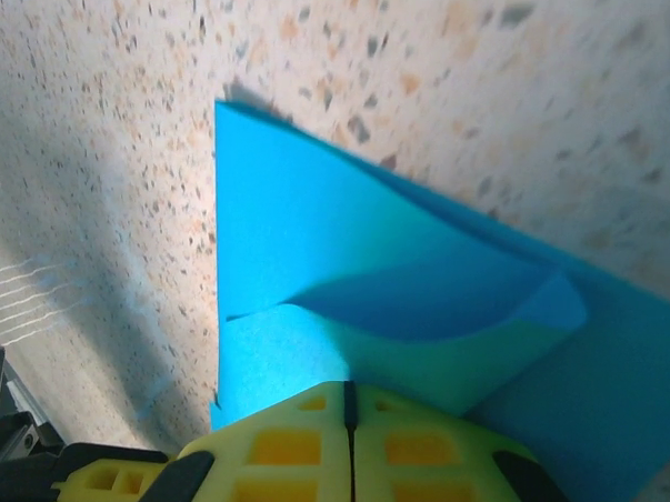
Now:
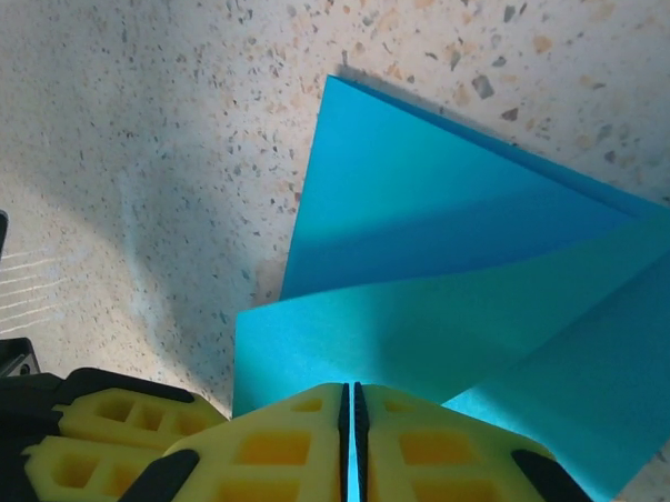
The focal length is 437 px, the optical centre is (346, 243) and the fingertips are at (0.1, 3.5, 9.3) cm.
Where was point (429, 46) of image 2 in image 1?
[301, 81]
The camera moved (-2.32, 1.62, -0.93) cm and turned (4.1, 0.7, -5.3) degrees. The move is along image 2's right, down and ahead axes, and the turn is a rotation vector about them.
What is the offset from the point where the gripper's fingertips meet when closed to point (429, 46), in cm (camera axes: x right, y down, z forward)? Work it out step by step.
Same point in image 1: (301, 81)
Lens distortion: small
Corrected for the turn = (301, 81) rotated by (-4.1, -0.7, 5.3) degrees = (310, 112)
Shift in x = 310 - 429 = -119 px
Pixels from centre = 310 - 346 = -36 px
Depth = (focal length × move right - pixels from centre × move ahead) / shift = (437 × (-2.32) - (-36) × (-0.93)) / (-119) = (-1013.84 - 33.48) / (-119) = -1047.32 / (-119) = 8.8 cm
Right of the camera = (x - centre x) × depth / focal length = (429 - 346) × 8.8 / 437 = 1.7 cm
Down from the camera = (y - centre y) × depth / focal length = (46 - 243) × 8.8 / 437 = -4.0 cm
From the fingertips = (right, down, depth) - fingertips = (1.7, -4.0, 8.8) - (0.1, 3.5, 9.3) = (1.6, -7.5, -0.5) cm
Would the fingertips close on that exact spot? no
